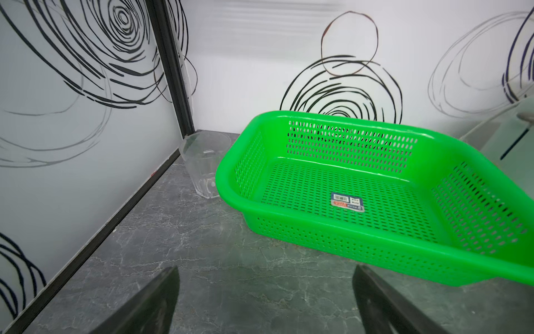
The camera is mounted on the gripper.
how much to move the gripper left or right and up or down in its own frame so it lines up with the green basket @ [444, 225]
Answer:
Shift 29 cm to the right and 12 cm down.
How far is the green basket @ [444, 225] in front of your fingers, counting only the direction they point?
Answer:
Estimated 16 cm.
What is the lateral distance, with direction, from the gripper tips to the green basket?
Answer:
Probably 29 cm to the right.
